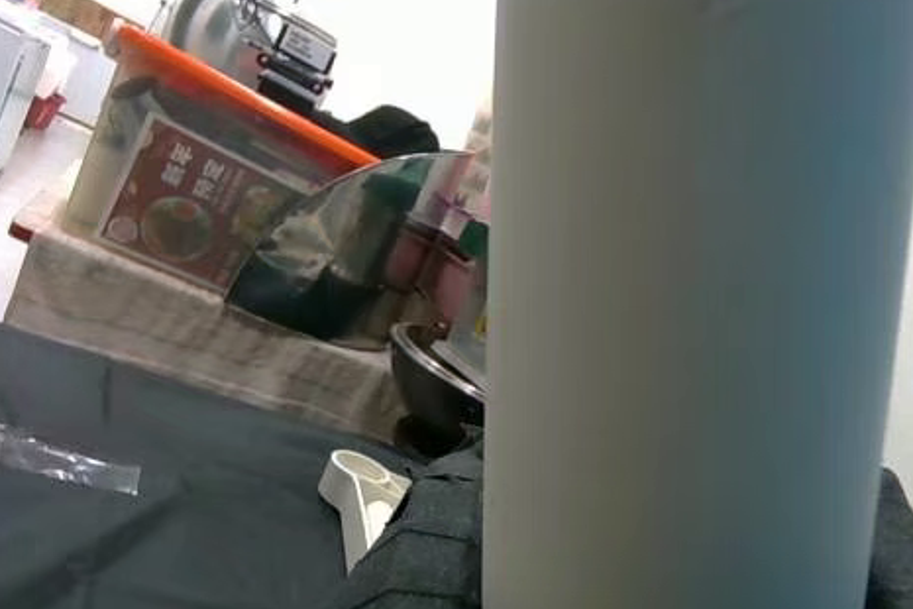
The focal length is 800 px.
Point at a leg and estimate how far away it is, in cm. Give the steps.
Position in the image: (699, 360)
Edges: (488, 371), (890, 384)
Size in pixels = √((890 - 488)² + (384 - 371)²) = 402 px
Real size ≈ 3.2 cm
Distance from the camera = focal length · real size / size in pixels = 800 · 3.2 / 402 = 6.4 cm
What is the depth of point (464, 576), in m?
0.068
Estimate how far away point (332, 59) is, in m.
1.151
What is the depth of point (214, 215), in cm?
105.1
